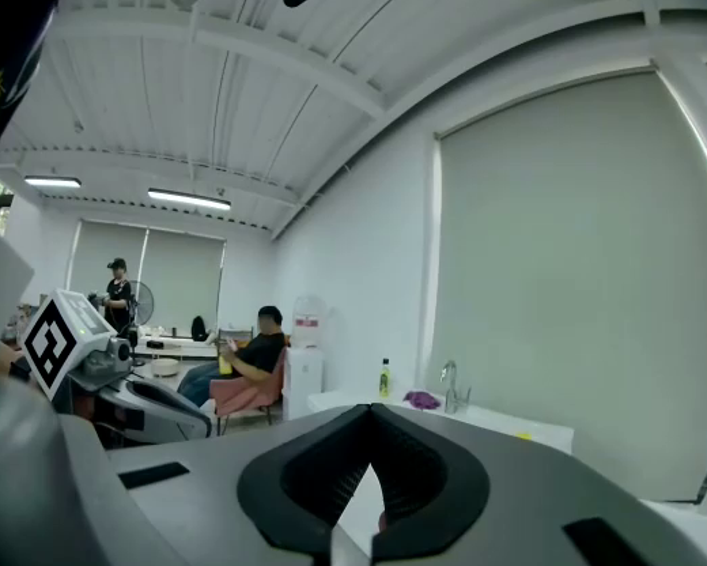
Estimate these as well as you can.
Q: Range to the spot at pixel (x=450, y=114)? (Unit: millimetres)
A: Looks like 1138 millimetres.
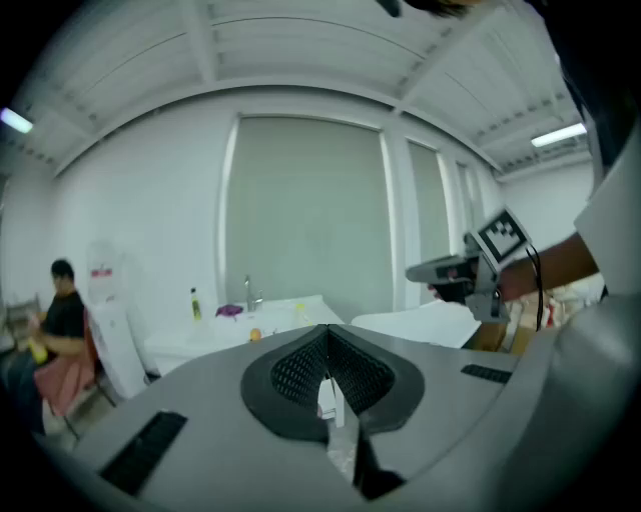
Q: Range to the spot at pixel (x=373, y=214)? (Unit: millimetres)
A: Looks like 1431 millimetres.
